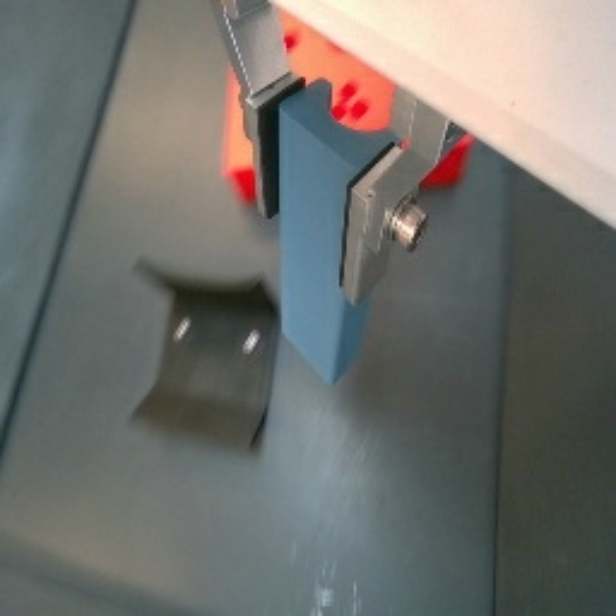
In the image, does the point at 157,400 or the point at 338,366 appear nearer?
the point at 338,366

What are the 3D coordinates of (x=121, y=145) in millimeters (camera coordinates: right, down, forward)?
(-226, -153, 469)

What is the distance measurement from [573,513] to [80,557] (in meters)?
0.421

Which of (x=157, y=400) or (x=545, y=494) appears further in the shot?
(x=157, y=400)

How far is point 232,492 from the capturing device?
0.348 m

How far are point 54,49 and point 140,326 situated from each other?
29.4 centimetres

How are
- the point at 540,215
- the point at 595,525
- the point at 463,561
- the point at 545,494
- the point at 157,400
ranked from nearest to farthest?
the point at 595,525
the point at 545,494
the point at 463,561
the point at 540,215
the point at 157,400

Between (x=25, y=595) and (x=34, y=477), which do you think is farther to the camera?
(x=34, y=477)

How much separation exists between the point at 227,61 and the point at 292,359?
0.987 feet

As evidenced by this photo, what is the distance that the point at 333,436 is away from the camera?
342 millimetres

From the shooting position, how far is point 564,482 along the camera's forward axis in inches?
10.29

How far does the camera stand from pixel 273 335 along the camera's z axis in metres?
0.368

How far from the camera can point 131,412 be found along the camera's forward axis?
1.264 ft

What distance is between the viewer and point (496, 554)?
0.293 meters

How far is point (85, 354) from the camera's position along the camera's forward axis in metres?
0.411

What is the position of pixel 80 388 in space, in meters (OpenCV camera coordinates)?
(-0.238, 0.065, 0.402)

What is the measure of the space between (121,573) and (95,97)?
1.401 feet

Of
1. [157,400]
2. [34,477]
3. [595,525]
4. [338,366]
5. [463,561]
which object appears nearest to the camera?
[338,366]

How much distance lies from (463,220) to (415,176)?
11.36 inches

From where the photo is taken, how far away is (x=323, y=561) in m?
0.320

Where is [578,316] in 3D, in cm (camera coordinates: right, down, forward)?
(20.7, 0.5, 27.8)

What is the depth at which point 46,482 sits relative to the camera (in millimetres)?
385

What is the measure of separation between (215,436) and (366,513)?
0.140m
